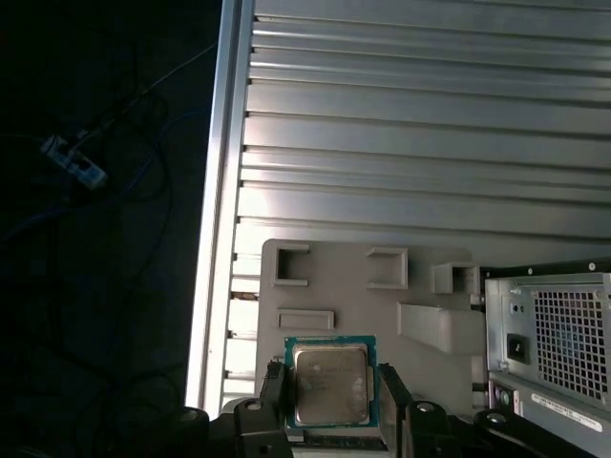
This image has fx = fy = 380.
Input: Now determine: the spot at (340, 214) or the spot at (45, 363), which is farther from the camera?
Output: The spot at (45, 363)
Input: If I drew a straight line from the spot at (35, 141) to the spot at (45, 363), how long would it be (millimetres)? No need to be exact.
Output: About 722 mm
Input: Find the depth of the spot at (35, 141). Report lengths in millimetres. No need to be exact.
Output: About 1251 mm
